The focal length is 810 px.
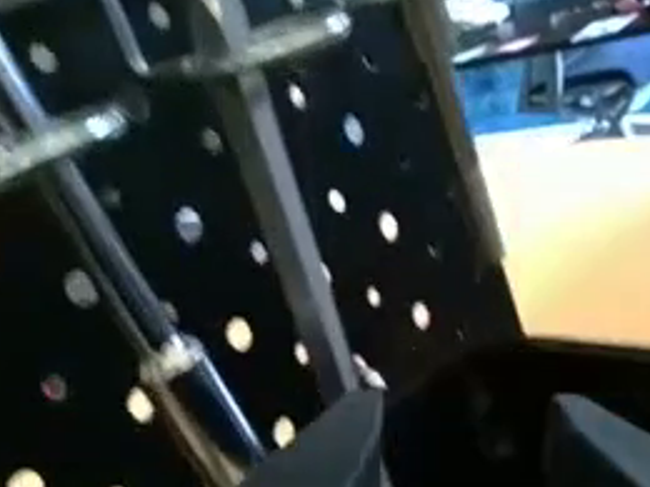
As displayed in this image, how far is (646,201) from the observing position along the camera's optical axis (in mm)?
992

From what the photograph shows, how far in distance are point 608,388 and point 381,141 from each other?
0.07m

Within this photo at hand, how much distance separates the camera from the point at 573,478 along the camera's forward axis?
8.5 centimetres

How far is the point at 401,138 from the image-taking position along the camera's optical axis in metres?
0.19

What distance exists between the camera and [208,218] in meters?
0.16

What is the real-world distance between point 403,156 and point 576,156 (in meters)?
1.13

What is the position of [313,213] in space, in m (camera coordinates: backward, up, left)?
(-0.181, 0.006, 0.002)

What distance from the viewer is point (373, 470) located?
0.09m

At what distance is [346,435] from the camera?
8.9 centimetres

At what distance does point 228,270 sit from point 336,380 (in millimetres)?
34

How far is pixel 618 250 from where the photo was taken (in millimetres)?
879

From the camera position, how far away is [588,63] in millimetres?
3177

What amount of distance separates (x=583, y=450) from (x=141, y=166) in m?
0.10

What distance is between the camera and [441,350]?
18.8 cm

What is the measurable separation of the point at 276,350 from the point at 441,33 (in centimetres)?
7.2

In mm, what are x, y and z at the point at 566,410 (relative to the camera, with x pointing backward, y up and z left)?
(-96, -20, -29)

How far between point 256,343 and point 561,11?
7.848 ft

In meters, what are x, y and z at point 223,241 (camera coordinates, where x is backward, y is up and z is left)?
(-0.166, 0.000, 0.020)
